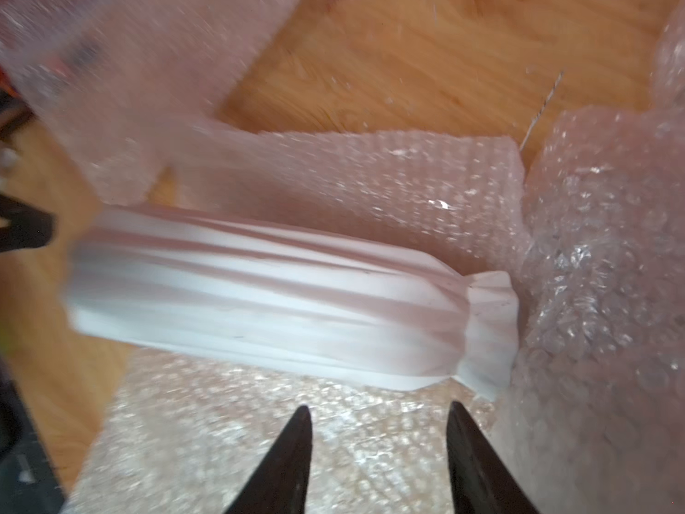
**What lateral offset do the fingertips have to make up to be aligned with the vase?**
5.3 cm to the left.

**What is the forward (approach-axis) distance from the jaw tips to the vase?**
6.9 cm.

